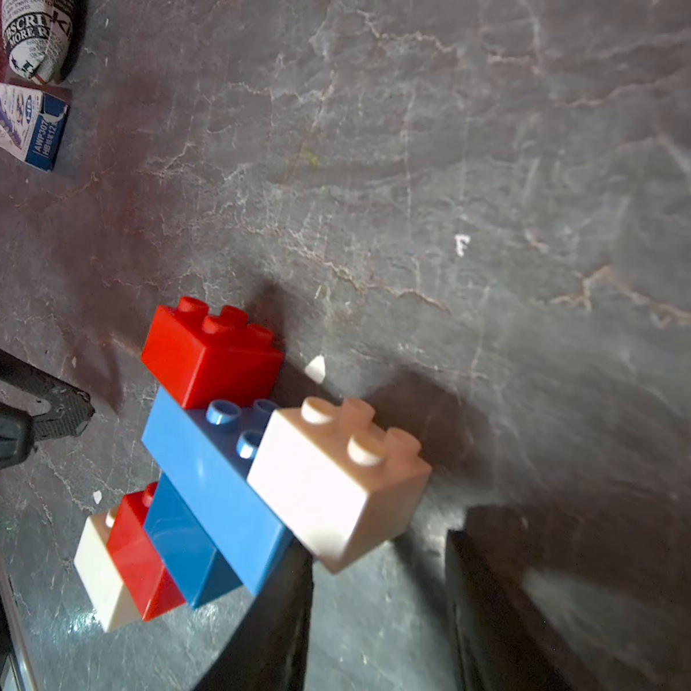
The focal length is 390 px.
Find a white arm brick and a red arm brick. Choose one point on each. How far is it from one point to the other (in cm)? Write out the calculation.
White arm brick: pixel (335, 479), depth ≈ 8.1 cm
Red arm brick: pixel (210, 359), depth ≈ 11.3 cm
Difference across the image ≈ 4.5 cm
Depth difference = 11.3 − 8.1 = 3.2 cm
Total distance = √(difference across the image² + depth difference²) = √(4.5² + 3.2²) = 5.5 cm
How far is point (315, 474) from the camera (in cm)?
8.5
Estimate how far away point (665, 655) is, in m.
0.075
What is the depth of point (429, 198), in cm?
11.2
